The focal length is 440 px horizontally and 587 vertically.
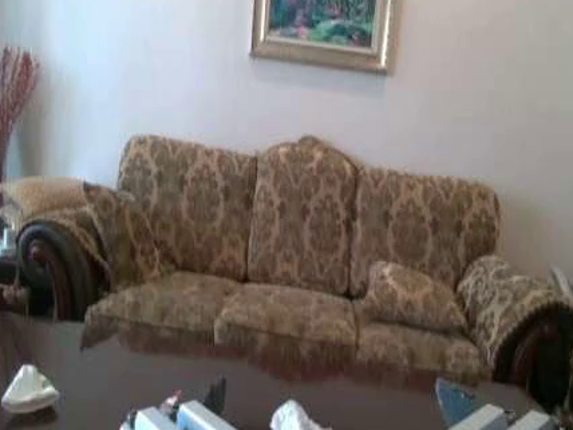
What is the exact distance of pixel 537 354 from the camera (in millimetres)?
1636

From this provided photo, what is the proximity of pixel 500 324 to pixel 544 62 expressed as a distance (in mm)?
1401

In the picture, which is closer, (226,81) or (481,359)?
(481,359)

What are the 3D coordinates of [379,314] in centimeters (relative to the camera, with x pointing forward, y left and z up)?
(185.8, -40.7, -32.2)

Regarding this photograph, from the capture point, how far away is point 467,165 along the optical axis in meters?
2.50

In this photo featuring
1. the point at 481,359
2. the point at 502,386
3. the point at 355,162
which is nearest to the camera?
the point at 502,386

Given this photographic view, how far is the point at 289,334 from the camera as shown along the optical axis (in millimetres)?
1694

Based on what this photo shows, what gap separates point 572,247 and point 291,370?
6.807 feet

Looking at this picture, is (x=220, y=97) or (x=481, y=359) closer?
(x=481, y=359)

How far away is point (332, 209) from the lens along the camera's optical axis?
90.87 inches

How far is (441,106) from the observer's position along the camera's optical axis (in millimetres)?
2510

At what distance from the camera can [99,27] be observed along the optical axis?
8.851 ft

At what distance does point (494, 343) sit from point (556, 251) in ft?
3.78

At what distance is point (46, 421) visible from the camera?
889mm

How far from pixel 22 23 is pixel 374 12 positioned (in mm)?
2113

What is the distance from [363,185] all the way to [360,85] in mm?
504

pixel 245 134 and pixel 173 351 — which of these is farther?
pixel 245 134

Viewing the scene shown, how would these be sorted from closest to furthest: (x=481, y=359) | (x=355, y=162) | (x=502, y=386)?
(x=502, y=386) < (x=481, y=359) < (x=355, y=162)

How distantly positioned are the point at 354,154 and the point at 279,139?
17.66 inches

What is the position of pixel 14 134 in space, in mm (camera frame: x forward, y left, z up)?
(2787, 1683, 370)

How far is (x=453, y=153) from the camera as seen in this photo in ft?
8.24

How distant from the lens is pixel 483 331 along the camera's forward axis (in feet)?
5.70

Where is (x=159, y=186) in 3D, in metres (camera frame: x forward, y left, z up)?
(2.380, 0.674, 0.111)
